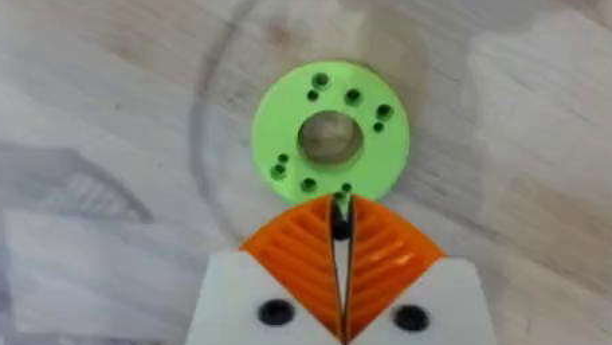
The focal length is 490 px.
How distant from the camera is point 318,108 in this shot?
269 millimetres

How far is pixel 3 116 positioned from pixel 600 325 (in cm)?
40.9

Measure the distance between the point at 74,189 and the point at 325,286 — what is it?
219mm

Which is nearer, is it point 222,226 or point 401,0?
point 401,0

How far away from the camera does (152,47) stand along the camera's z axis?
0.931 feet

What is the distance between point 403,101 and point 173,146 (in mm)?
140

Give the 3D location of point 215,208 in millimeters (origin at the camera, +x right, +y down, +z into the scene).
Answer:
(-57, 23, 314)

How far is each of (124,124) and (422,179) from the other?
18.3 centimetres

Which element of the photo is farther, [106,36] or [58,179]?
[58,179]

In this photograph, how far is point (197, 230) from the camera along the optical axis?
319mm

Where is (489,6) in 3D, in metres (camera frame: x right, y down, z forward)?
(0.100, -0.091, 0.267)

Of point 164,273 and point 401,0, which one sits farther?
point 164,273

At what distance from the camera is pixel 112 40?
0.932ft

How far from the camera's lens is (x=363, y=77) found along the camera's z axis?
0.864ft

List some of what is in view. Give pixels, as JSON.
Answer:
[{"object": "small dark screw", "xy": [338, 214]}]

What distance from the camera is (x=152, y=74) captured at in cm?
28.9

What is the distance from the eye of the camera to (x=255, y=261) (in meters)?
0.17

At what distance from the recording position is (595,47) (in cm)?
27.0
